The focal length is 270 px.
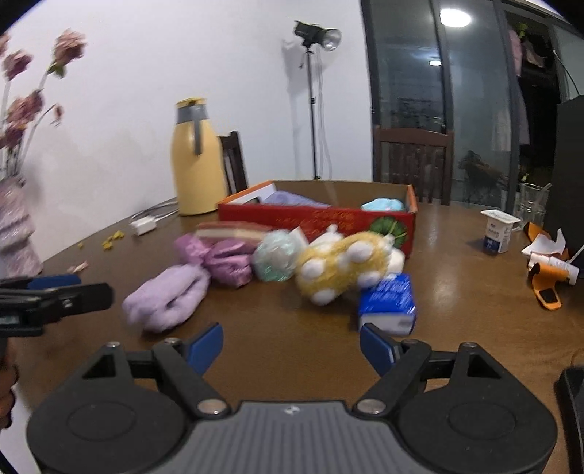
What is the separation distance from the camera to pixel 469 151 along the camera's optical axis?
1.630 meters

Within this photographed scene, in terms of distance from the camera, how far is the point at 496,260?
35.1 cm

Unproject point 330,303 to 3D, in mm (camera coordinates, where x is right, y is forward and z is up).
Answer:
(42, 294, -43)

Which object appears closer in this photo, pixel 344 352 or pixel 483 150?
pixel 344 352

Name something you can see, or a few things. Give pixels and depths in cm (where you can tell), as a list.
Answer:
- red cardboard box (321, 218): 38.7 cm
- glass (531, 204)
- mint puff (276, 255): 33.0 cm
- yellow thermos (197, 156): 60.7 cm
- yogurt cup (498, 229): 36.3 cm
- blue tissue pack (388, 302): 24.4 cm

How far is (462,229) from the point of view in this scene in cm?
47.6

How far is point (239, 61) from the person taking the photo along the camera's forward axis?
1.158 meters

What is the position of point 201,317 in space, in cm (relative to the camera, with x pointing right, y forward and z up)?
(-10.1, 28.6, -5.8)

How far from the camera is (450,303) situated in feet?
0.893

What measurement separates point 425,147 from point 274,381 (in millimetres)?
1296

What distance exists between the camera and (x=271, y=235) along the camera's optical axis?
0.343 meters

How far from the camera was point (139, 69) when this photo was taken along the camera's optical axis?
65.2cm

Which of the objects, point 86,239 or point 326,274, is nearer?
point 326,274

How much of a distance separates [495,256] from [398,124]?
1796mm

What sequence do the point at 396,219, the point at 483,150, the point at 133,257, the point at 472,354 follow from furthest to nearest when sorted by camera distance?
the point at 483,150
the point at 133,257
the point at 396,219
the point at 472,354

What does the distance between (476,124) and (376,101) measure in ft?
2.645

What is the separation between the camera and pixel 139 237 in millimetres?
561

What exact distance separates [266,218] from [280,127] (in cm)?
160.7
